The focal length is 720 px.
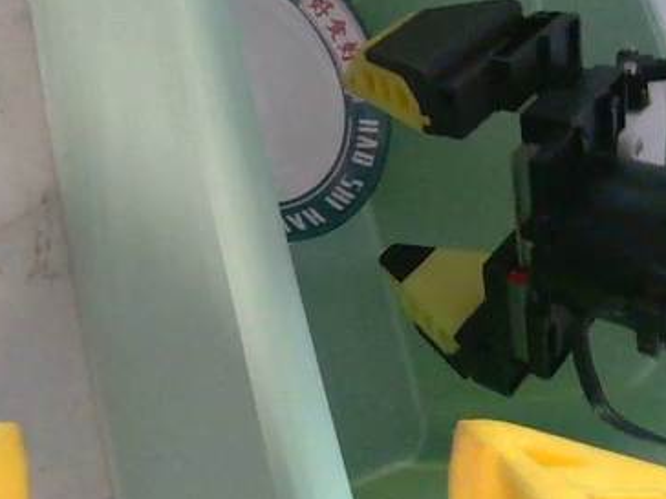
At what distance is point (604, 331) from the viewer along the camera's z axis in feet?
1.216

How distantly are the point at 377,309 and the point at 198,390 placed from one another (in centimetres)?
23.7

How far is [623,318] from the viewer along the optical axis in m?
0.261

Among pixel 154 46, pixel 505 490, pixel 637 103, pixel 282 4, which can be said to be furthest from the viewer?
pixel 282 4

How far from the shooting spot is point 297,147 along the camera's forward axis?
39.1cm

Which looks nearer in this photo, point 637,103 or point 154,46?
point 154,46

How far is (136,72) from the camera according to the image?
23.5cm

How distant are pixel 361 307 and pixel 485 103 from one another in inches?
8.63

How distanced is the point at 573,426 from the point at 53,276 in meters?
0.267

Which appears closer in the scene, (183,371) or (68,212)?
(183,371)

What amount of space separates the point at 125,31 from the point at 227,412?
134 mm

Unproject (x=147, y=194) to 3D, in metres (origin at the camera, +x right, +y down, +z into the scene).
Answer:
(-0.064, -0.019, 0.242)

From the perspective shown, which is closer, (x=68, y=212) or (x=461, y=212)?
(x=68, y=212)

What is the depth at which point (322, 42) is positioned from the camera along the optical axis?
0.408 metres

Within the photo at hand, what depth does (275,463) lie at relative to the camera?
17.2 cm

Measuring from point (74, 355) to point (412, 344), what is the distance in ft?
0.694

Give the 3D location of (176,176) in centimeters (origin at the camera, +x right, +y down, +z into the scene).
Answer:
(-4.8, -2.3, 21.8)

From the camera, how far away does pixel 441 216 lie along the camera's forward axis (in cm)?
43.1

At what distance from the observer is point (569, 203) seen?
0.257 m

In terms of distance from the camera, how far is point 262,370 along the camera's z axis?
6.78 inches

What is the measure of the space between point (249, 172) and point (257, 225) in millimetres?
14

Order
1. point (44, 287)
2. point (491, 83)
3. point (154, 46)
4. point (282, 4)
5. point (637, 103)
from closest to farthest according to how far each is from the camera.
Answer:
point (154, 46)
point (491, 83)
point (637, 103)
point (44, 287)
point (282, 4)

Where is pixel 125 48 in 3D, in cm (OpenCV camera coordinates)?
(-7.3, -7.1, 24.3)
